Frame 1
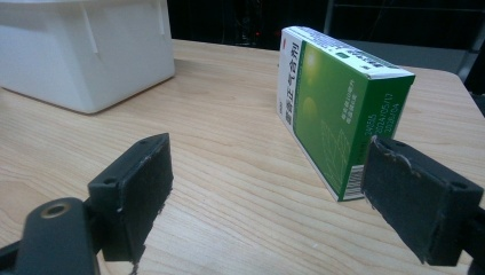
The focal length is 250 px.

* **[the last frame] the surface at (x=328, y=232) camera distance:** 16 cm
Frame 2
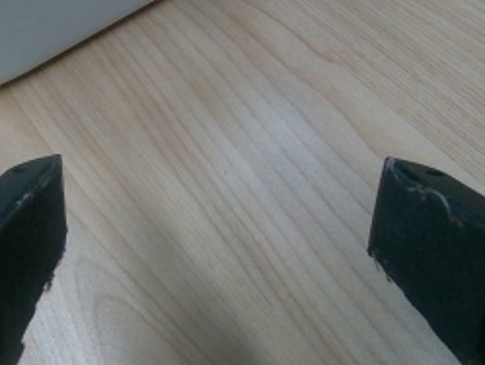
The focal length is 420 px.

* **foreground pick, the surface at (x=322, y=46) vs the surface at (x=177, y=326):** the surface at (x=177, y=326)
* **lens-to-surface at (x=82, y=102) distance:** 17 cm
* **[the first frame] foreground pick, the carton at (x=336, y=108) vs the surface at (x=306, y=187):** the carton at (x=336, y=108)
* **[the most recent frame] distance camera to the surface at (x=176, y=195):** 15 cm
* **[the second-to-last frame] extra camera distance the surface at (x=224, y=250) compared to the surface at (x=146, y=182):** 7 cm
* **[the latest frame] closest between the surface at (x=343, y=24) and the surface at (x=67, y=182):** the surface at (x=67, y=182)
